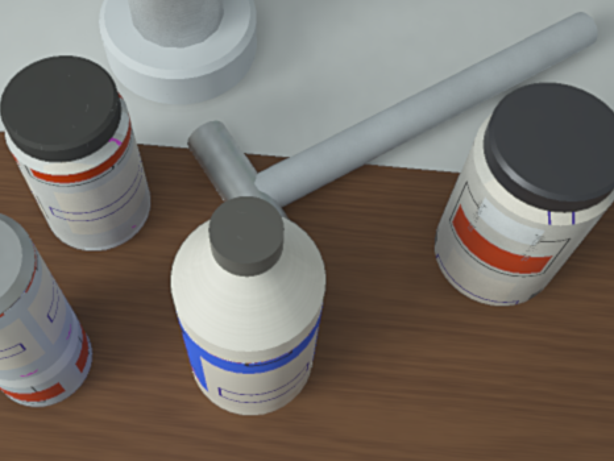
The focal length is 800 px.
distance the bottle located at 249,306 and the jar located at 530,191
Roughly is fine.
0.14 m
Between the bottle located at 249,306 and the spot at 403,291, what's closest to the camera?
the bottle located at 249,306
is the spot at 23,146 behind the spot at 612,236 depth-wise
no
